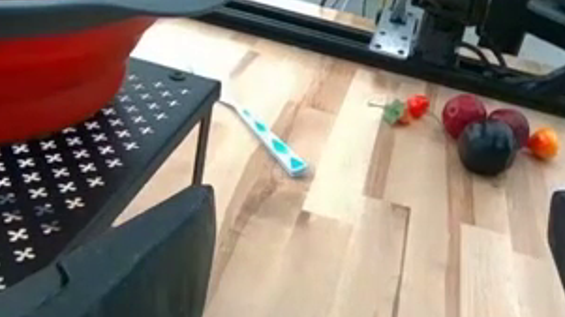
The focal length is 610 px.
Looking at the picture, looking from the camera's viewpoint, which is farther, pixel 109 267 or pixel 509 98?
pixel 509 98

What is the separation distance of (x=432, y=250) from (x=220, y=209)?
0.454 ft

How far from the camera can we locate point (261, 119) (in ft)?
1.551

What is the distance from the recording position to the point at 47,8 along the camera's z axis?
0.645 ft

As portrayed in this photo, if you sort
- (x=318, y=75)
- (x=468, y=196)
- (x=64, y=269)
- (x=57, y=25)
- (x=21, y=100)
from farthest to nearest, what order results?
(x=318, y=75) → (x=468, y=196) → (x=21, y=100) → (x=57, y=25) → (x=64, y=269)

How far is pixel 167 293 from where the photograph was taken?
0.284ft

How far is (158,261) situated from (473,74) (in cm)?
54.7

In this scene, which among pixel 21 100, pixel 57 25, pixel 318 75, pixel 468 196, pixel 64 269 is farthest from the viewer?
pixel 318 75

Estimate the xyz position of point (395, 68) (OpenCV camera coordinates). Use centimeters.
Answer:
(10.9, -8.7, 57.4)

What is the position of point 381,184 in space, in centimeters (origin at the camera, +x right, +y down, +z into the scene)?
(7.2, 1.8, 43.4)

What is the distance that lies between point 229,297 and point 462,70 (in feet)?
1.179

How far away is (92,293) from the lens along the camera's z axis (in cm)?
7.0

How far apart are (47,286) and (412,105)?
0.462 m

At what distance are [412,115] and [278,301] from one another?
233mm

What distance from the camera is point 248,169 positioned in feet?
1.394

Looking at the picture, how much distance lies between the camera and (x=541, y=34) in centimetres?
76.5

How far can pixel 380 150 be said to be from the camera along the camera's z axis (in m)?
0.463

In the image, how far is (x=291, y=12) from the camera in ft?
2.035

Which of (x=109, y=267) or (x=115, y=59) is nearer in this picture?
(x=109, y=267)

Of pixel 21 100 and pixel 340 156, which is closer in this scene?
pixel 21 100

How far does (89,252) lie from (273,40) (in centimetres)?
51.8

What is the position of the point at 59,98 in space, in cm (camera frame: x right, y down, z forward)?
(-8.9, -2.5, 24.9)

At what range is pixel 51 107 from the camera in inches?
9.82
